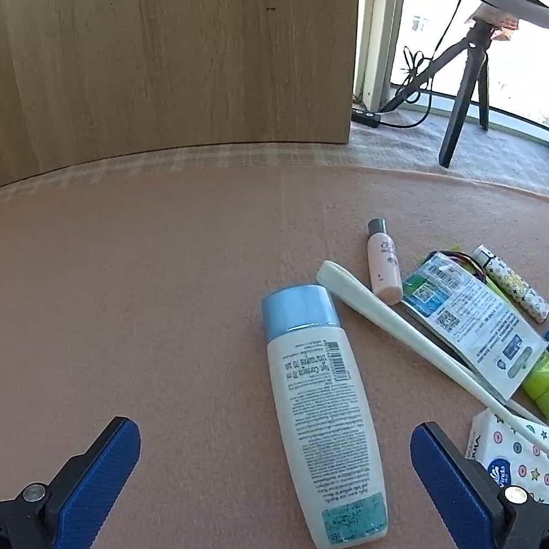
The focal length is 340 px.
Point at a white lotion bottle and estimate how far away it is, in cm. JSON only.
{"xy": [321, 415], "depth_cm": 17.0}
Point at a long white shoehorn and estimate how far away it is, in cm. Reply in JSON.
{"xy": [428, 355], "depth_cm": 20.1}
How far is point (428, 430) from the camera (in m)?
0.097
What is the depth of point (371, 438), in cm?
16.9
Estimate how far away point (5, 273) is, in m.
0.267
